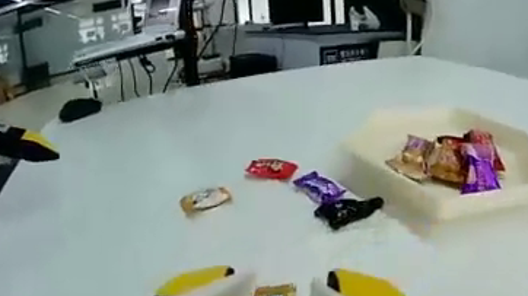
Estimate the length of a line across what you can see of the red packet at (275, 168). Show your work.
Real span ~ 4.5 cm
Endpoints: (249, 166), (295, 171)
Apparent span = sqrt((295 - 249)**2 + (171 - 166)**2) = 46 px
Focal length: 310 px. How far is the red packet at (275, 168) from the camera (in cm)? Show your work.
Depth = focal length * real span / apparent span = 310 * 4.5 / 46 = 30.3 cm
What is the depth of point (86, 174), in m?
0.306
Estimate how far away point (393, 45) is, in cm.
231.8
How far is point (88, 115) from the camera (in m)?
0.528
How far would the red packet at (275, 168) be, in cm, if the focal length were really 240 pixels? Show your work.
Depth = focal length * real span / apparent span = 240 * 4.5 / 46 = 23.5 cm
